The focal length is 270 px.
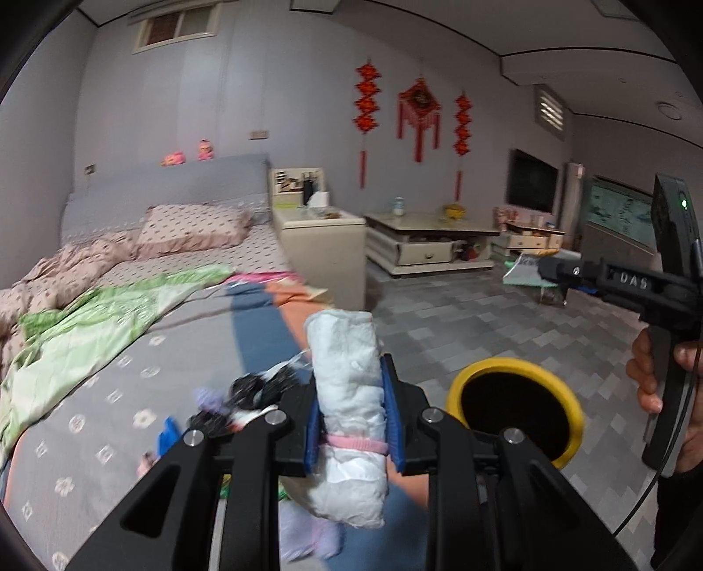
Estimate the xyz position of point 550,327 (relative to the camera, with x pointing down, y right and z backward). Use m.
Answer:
(0.213, 1.510, -1.636)

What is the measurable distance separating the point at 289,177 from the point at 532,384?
2183 millimetres

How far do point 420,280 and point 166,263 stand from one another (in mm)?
1927

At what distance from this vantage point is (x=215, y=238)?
4.843 feet

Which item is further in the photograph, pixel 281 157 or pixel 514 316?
pixel 281 157

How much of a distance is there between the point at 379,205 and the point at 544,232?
2957 mm

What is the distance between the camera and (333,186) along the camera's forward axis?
94.65 inches

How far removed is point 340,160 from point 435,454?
2627mm

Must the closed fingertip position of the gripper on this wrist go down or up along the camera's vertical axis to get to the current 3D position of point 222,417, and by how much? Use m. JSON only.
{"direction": "down", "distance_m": 0.134}

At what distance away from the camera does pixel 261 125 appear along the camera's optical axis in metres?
1.913

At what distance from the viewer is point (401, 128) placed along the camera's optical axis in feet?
7.682

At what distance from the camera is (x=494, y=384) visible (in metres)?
0.479

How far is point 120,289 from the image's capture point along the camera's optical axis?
0.903 meters

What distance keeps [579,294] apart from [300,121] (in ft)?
11.344

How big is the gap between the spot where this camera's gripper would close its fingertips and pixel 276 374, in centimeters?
36.7

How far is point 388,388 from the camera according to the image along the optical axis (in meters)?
0.093

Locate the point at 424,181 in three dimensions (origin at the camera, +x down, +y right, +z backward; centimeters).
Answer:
(-130.3, 81.0, -270.4)

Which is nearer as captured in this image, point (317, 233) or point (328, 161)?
point (317, 233)

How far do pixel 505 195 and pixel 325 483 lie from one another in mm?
4141

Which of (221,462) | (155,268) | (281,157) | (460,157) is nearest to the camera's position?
(221,462)

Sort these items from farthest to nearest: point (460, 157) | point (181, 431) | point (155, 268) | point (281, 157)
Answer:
point (460, 157), point (281, 157), point (155, 268), point (181, 431)

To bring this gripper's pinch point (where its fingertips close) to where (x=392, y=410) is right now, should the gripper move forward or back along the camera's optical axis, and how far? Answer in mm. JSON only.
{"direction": "back", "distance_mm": 48}

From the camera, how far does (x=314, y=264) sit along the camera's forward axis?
1427 mm

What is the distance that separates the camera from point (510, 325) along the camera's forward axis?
1.662 meters

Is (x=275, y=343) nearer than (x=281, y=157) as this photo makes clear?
Yes

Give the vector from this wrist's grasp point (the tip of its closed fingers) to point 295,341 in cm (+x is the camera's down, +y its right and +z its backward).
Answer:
(5.7, -12.0, -44.4)

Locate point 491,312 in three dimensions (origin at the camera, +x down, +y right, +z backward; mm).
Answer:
(98, 1047, -1819)
